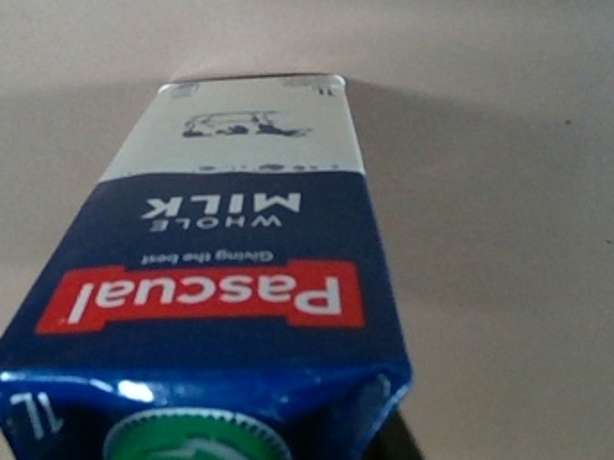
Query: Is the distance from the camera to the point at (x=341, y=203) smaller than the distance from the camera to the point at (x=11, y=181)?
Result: Yep.
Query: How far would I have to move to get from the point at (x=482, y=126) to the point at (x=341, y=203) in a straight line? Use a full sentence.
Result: In the real scene, the point at (x=482, y=126) and the point at (x=341, y=203) are separated by 14.2 centimetres, point to point.
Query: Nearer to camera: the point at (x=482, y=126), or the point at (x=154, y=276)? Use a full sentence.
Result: Between the point at (x=482, y=126) and the point at (x=154, y=276), the one more in the foreground is the point at (x=154, y=276).
